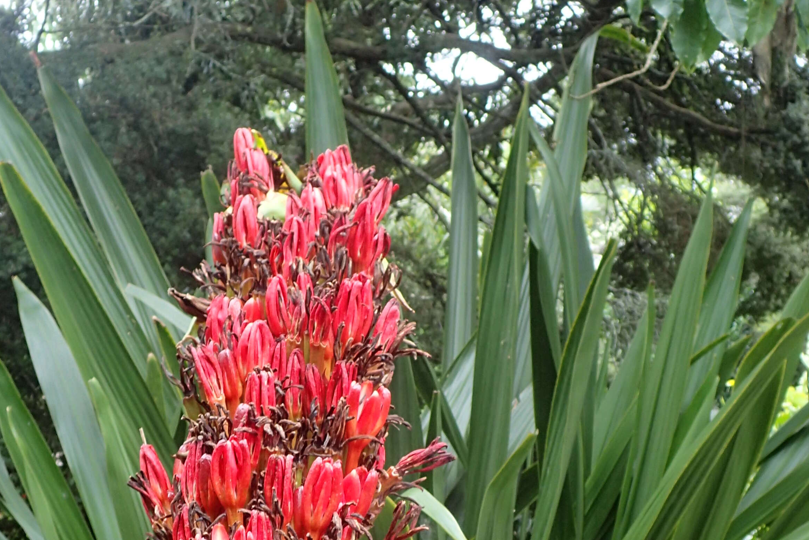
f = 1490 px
Question: Measure how far the broad green leaf at 497,328 and the spot at 89,323 are from each other. Measure in meters.
Answer: Approx. 0.61 m

Question: Say the depth of the spot at 89,323. Measure in meters.
Answer: Approx. 2.23 m

Question: Is it the broad green leaf at 497,328 or the spot at 326,304 that's closer to the camera?
Answer: The spot at 326,304

Question: Distance of the spot at 224,481 from the lens? Measure in meters.
Answer: Approx. 1.42 m

Question: depth of the spot at 311,340
Measure in meters.
Answer: Approx. 1.53 m

